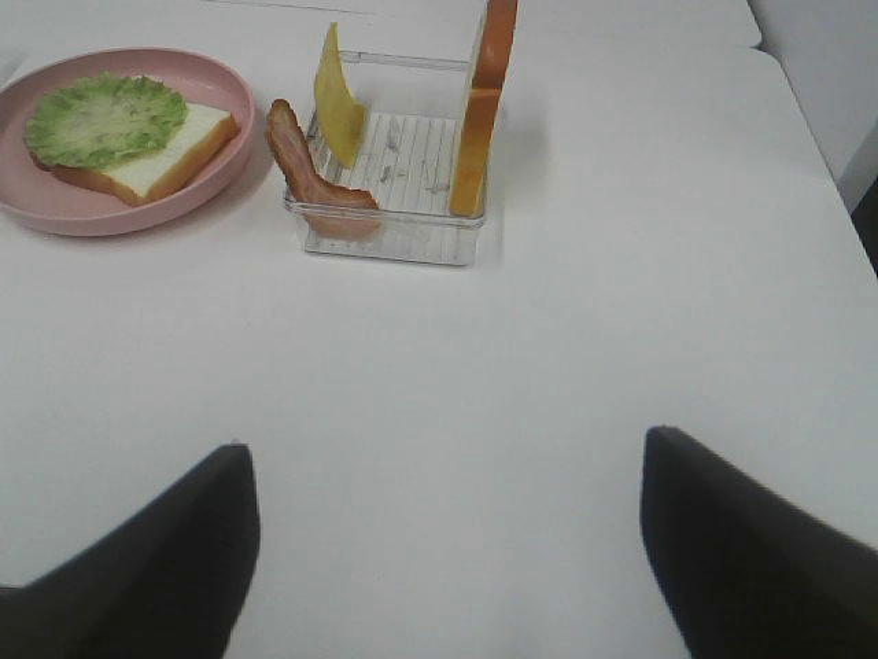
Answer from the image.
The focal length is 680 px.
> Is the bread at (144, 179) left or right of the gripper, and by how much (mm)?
I'd say 197 millimeters to the left.
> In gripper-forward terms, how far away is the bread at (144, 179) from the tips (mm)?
Roughly 381 millimeters.
